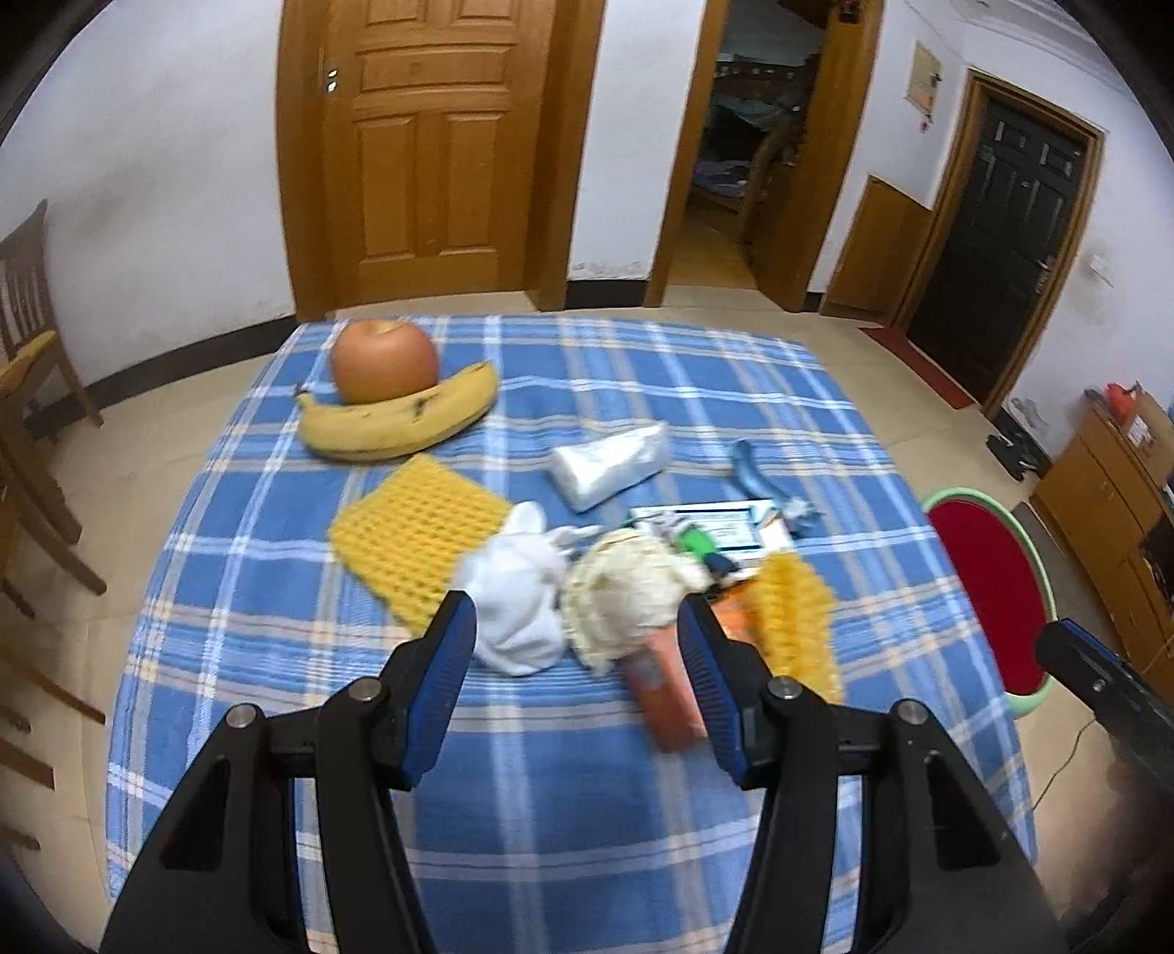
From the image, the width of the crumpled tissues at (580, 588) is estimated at 5.8 cm.
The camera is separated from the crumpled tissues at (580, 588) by 18.0 cm.
